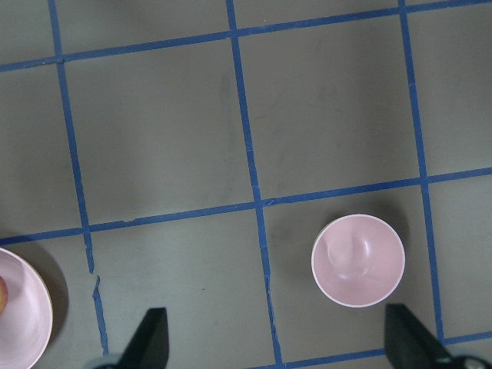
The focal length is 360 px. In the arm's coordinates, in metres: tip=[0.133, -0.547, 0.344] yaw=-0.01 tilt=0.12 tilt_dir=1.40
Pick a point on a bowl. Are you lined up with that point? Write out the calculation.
Bowl: pixel (357, 257)
Spot straight below the gripper: (254, 230)
Gap right in the image ≈ 0.145 m
Gap up in the image ≈ -0.043 m
Image right, in the arm's axes = (cos(yaw), sin(yaw)) = (cos(-0.01), sin(-0.01)) = (1.000, -0.010)
Image up, in the arm's axes = (-sin(yaw), cos(yaw)) = (0.010, 1.000)
Move = gap right × image right + gap up × image up = 0.145 × (1.000, -0.010) + (-0.043) × (0.010, 1.000) = (0.145, -0.044) m
Goal = tip + move = (0.133, -0.547) + (0.145, -0.044) = (0.278, -0.591) m
Length of the move = √(0.145² + (-0.044)²) = 0.152 m
Lined up (within 0.02 m)? 0.152 ≥ 0.02, so no
